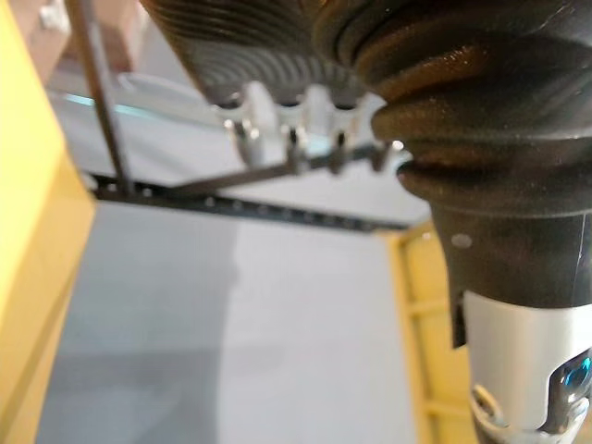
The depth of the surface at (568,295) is 3 in.
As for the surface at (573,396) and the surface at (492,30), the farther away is the surface at (573,396).
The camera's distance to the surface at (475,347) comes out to 5 in.
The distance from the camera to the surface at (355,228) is 27 in.
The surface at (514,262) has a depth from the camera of 3 in.
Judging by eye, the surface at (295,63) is 3 in from the camera.
